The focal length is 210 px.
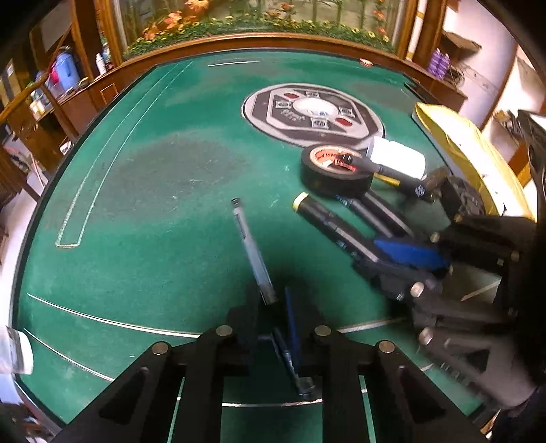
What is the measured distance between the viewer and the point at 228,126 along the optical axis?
21.5 centimetres

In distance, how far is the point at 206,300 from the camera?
126mm

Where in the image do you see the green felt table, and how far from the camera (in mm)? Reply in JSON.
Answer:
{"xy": [154, 170], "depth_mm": 182}

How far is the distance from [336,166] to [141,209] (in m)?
0.167

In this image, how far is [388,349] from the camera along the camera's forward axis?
0.062 metres

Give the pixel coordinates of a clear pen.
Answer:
(251, 245)

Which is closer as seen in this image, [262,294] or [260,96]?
[262,294]

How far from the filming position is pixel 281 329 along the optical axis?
0.118 meters

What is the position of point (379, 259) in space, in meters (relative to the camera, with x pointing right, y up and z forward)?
(0.072, -0.016, 0.124)

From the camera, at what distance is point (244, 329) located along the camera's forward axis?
0.081 m

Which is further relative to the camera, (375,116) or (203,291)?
(375,116)

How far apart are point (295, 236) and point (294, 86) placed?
277mm

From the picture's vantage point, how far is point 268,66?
34.0cm

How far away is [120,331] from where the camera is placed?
0.360 ft

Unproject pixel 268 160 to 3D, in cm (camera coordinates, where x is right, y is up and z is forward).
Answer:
(-0.1, 6.9, 18.6)

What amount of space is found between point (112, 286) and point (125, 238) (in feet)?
0.139

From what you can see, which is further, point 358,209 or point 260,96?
point 260,96

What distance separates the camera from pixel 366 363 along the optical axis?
63 millimetres

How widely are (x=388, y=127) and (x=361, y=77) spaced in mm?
235
